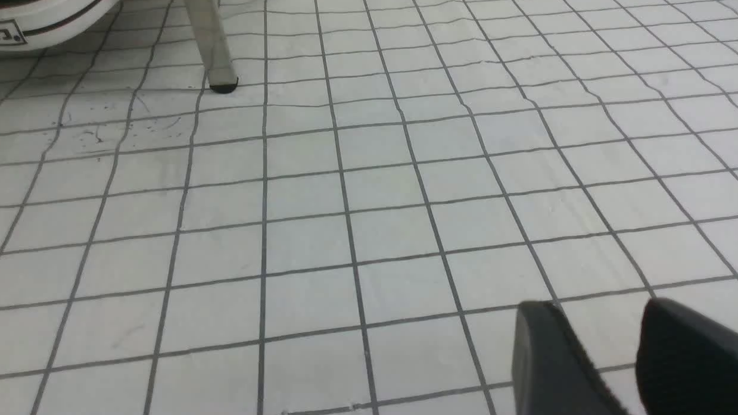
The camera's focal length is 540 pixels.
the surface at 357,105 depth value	39.2 cm
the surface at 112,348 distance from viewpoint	25.1 cm
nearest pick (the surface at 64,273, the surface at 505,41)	The surface at 64,273
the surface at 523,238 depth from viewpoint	29.0 cm
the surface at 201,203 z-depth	32.0 cm
